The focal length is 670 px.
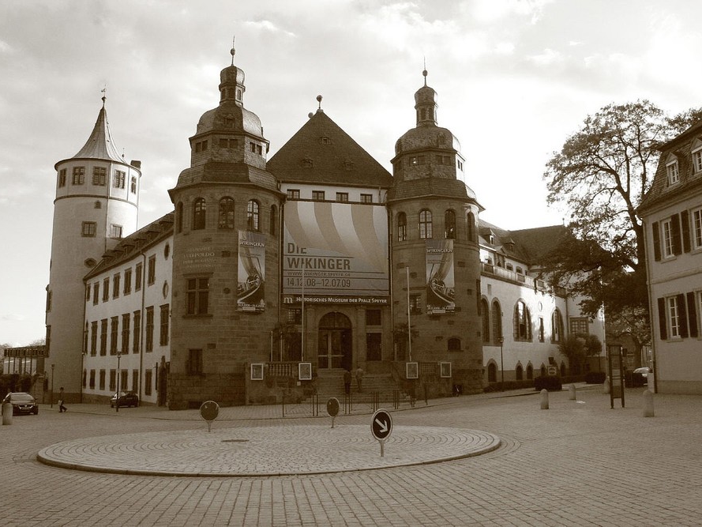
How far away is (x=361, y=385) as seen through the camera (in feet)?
123

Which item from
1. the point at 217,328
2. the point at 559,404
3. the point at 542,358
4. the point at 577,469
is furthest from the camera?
the point at 542,358

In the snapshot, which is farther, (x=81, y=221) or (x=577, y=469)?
(x=81, y=221)

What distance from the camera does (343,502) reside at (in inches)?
369

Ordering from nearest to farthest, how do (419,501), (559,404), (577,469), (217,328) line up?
(419,501) < (577,469) < (559,404) < (217,328)

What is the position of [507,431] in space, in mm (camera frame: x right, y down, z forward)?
(4295, 4598, 18400)

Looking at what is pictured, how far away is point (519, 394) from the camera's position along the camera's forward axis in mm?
38559

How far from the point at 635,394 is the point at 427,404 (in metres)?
9.71

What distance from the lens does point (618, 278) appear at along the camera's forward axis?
121 ft

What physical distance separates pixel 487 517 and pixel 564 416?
14.6m

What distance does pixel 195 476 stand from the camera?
11.8 metres

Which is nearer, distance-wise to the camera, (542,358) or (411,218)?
(411,218)

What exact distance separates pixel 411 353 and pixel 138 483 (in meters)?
30.7

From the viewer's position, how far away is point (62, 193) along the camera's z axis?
64.1 meters

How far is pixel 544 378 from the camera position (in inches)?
1582

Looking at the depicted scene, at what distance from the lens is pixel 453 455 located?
529 inches

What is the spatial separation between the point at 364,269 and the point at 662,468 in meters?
31.4

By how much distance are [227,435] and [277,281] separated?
71.5ft

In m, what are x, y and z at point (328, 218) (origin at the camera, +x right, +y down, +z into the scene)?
(-1.44, -2.83, 42.35)

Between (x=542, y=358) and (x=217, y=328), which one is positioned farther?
(x=542, y=358)

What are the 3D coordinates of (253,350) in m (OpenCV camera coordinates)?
(-5.42, 4.85, 37.68)

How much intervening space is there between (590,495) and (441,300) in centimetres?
3186

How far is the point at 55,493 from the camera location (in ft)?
34.3
